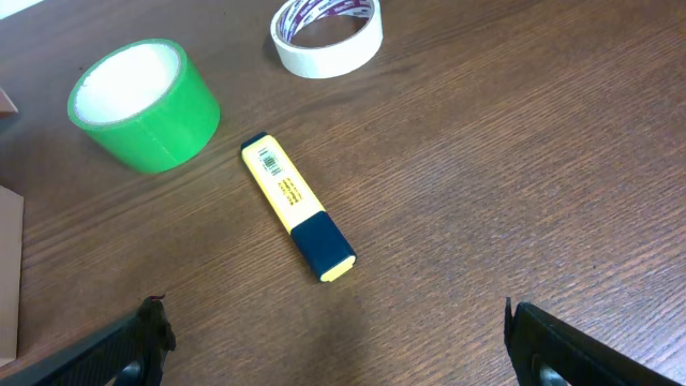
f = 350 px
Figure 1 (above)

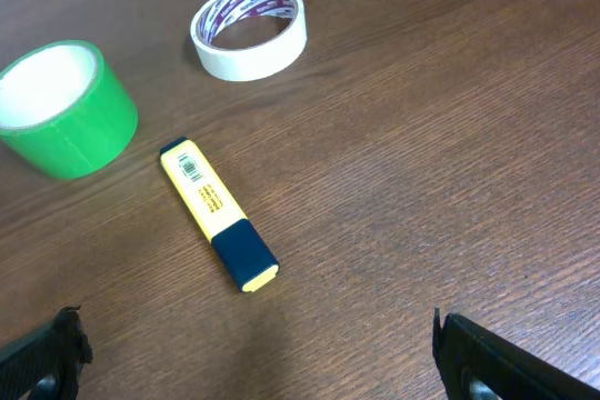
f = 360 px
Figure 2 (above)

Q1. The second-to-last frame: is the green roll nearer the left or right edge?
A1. left

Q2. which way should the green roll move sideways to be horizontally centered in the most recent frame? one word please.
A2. right

